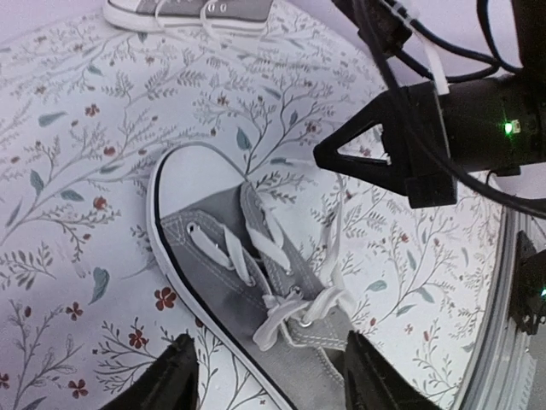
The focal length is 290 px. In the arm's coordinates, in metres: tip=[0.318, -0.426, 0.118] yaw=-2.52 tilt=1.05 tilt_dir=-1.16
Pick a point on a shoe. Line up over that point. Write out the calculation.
Shoe: pixel (224, 252)
Where the gripper would land: (217, 356)
Gap right in the picture ≈ -0.007 m (measured parallel to the ground, though from here the point appears right of the landing spot)
Gap up in the picture ≈ 0.063 m
Picture right, in the arm's axes = (cos(yaw), sin(yaw)) = (cos(-2.52), sin(-2.52)) = (-0.813, -0.582)
Picture up, in the arm's axes = (-sin(yaw), cos(yaw)) = (0.582, -0.813)
Move = gap right × picture right + gap up × picture up = -0.007 × (-0.813, -0.582) + 0.063 × (0.582, -0.813) = (0.042, -0.047) m
New position = tip + move = (0.318, -0.426) + (0.042, -0.047) = (0.360, -0.473) m
Distance to move = √(0.042² + (-0.047)²) = 0.063 m
Lined up to begin with (within 0.02 m)? 0.063 ≥ 0.02, so no
